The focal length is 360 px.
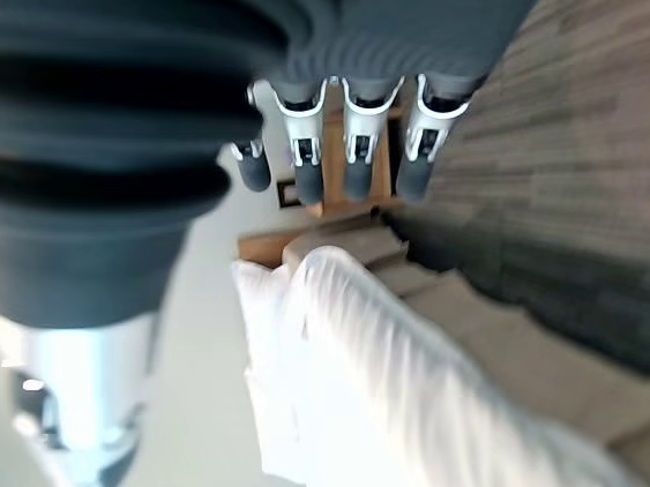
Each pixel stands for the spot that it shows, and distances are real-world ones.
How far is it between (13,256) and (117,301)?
0.02 metres

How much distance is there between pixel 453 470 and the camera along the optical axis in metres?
0.38

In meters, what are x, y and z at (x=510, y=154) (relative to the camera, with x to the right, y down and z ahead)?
(0.469, -0.226, 0.951)

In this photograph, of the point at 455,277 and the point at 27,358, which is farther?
the point at 455,277

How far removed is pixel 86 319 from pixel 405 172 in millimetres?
128

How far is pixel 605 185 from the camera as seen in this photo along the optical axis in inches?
29.28

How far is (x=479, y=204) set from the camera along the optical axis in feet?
3.58

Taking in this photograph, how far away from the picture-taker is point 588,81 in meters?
0.73

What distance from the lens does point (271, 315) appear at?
135.1cm

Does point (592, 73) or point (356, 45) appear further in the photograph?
point (592, 73)

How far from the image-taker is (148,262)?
8.2 centimetres

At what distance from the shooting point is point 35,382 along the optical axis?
0.09 m

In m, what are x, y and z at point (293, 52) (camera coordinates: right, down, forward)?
(-0.007, -0.041, 0.078)

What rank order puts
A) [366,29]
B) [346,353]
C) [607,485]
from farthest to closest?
[346,353] > [607,485] > [366,29]

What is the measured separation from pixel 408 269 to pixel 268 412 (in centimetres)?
88.9

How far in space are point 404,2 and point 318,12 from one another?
0.02m

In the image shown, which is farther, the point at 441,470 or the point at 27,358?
the point at 441,470

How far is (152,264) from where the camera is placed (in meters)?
0.08

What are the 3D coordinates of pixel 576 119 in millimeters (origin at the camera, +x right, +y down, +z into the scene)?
(512, -253, 773)

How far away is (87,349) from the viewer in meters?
0.09

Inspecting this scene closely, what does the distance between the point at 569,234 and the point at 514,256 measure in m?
0.17

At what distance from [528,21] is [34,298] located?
3.399ft

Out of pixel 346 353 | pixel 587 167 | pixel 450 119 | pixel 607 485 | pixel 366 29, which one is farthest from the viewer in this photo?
pixel 587 167
